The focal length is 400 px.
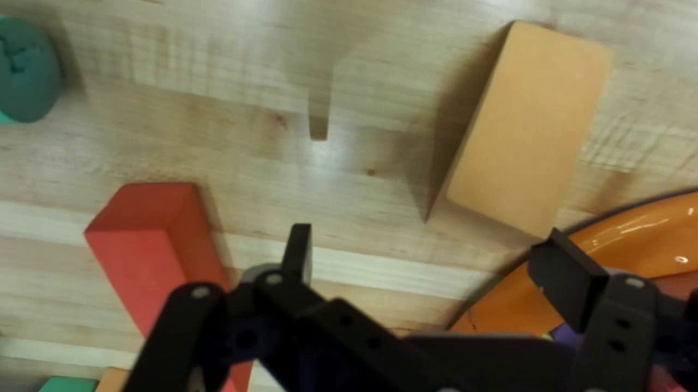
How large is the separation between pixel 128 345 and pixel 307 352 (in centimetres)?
24.2

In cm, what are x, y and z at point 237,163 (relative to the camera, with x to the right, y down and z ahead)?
(-5.3, -1.5, 19.0)

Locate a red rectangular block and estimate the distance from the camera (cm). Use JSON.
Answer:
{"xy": [142, 255], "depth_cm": 17.6}

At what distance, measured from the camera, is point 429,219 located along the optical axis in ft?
0.657

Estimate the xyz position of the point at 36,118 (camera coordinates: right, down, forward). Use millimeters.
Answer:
(-120, -30, 154)

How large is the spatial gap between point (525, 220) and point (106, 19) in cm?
17.0

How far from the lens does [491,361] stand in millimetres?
87

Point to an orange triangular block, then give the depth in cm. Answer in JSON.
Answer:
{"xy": [529, 131], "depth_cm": 13.6}

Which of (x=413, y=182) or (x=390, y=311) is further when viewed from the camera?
(x=390, y=311)

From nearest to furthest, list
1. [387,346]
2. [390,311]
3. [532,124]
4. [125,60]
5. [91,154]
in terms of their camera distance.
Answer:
[387,346] → [532,124] → [125,60] → [91,154] → [390,311]

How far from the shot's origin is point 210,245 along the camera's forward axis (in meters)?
0.214

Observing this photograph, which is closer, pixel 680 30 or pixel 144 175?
pixel 680 30

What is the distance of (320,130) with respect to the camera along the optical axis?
0.178 meters

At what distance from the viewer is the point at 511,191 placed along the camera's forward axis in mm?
134

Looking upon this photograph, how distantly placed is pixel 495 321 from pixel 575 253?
9.7cm

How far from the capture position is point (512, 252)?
0.721 ft

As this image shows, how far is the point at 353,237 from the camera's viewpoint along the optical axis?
216mm

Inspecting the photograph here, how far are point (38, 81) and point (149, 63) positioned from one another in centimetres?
4.0

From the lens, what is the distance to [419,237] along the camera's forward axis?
21.6cm
